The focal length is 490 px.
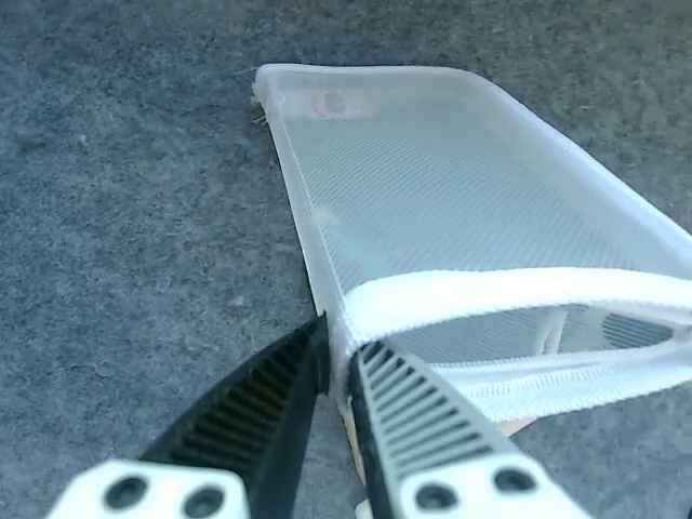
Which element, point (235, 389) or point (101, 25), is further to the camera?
point (101, 25)

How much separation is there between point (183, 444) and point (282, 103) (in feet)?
0.75

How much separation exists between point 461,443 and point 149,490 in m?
0.05

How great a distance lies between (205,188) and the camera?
0.29 meters

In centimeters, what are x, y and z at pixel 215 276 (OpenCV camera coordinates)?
(-7.7, 1.0, 29.0)

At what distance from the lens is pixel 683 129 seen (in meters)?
0.30

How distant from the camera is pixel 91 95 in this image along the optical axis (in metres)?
0.29

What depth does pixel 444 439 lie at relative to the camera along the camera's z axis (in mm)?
86

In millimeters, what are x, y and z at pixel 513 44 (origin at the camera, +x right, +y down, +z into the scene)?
(103, -131, 302)

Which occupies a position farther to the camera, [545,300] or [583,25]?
[583,25]

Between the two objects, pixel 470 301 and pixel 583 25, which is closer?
pixel 470 301

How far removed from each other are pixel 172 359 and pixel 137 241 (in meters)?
0.07

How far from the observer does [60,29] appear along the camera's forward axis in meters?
0.29

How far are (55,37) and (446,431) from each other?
321mm

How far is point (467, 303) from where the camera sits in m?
0.12

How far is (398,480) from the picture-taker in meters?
0.08

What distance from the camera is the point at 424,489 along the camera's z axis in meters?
0.07
